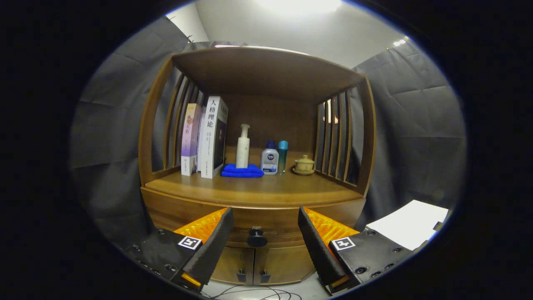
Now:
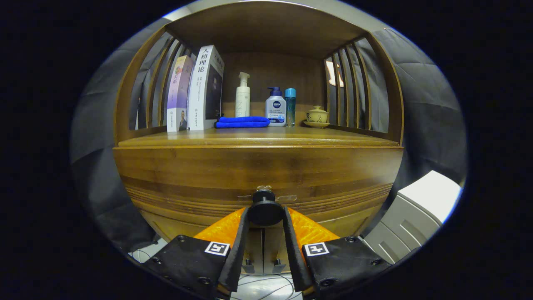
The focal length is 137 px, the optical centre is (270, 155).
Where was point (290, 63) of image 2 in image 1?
[287, 109]
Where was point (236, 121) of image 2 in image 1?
[237, 172]
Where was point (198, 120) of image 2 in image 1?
[208, 170]
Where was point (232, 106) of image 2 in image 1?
[234, 152]
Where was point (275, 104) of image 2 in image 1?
[269, 156]
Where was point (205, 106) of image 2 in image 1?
[214, 158]
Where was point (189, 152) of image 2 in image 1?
[212, 207]
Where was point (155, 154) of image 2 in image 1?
[185, 204]
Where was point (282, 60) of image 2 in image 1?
[279, 106]
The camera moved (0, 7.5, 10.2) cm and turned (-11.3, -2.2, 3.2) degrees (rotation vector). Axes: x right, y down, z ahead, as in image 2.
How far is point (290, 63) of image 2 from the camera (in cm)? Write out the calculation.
Same point in image 1: (287, 109)
Lens distortion: too large to triangulate
Estimated depth ≈ 43.5 cm
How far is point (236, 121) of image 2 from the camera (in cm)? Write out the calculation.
Same point in image 1: (237, 172)
Lens distortion: too large to triangulate
Estimated depth ≈ 32.2 cm
